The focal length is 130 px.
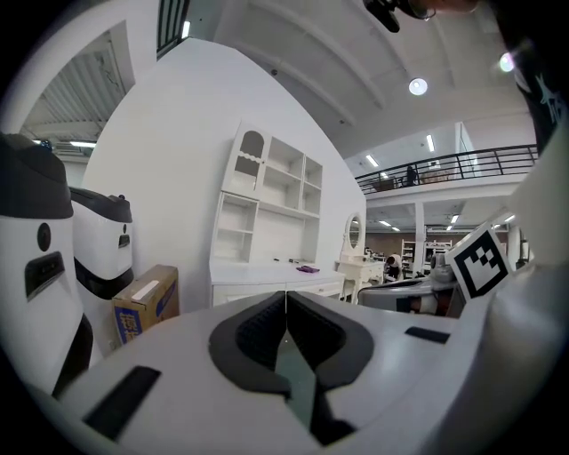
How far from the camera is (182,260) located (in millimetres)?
894

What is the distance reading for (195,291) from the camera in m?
0.93

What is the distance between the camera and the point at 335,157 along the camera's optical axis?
2.00 m

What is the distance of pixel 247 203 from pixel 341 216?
1.53 metres

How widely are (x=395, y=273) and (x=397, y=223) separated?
3866 millimetres

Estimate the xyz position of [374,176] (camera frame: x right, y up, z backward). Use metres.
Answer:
(3.298, 1.880, -4.194)

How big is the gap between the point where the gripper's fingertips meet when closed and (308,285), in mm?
793

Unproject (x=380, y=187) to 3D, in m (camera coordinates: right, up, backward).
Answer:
(3.353, 1.417, -3.979)

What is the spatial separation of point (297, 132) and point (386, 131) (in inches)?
173.48

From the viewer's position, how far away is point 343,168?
2.13m

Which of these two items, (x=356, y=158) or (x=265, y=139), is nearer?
(x=265, y=139)

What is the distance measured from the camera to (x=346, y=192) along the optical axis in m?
2.12

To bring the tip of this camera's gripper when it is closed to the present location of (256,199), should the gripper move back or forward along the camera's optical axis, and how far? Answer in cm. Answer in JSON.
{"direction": "forward", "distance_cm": 89.3}

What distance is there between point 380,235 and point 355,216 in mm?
5922

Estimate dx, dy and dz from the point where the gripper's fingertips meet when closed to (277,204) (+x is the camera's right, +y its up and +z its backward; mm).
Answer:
(-62, 247, -1006)

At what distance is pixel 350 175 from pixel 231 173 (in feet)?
7.20

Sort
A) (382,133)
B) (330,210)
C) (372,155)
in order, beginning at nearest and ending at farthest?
1. (330,210)
2. (382,133)
3. (372,155)

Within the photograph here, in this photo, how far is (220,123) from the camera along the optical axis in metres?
1.04

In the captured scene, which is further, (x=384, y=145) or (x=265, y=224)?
(x=384, y=145)

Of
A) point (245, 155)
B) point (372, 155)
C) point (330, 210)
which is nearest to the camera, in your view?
point (245, 155)

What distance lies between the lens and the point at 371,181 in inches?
167.06

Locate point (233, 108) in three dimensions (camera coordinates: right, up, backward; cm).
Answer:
(-53.9, 126.4, -109.8)

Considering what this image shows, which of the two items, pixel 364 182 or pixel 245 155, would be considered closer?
pixel 245 155

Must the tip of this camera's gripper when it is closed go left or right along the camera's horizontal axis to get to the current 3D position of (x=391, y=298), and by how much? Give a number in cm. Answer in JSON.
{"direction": "right", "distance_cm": 11.9}

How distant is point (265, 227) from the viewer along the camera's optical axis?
1.31 m

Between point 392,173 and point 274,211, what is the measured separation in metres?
4.96

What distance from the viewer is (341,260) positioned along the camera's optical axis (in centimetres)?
192.7
